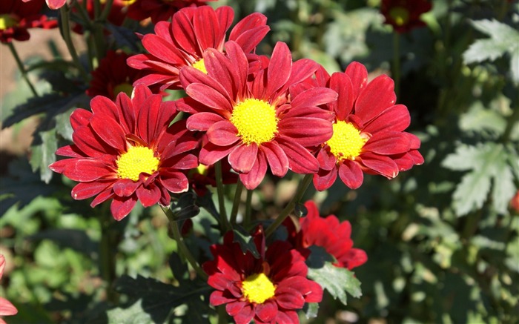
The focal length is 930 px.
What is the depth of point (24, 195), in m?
0.449
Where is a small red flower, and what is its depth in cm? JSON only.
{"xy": [256, 113], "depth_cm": 33.2}
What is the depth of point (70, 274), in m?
0.657
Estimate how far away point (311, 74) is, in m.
0.333
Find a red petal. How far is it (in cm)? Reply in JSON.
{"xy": [279, 68], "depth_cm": 33.4}
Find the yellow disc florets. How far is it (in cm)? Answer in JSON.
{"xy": [255, 121], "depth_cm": 33.0}
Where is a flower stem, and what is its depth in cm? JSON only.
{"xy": [69, 41], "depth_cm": 39.8}
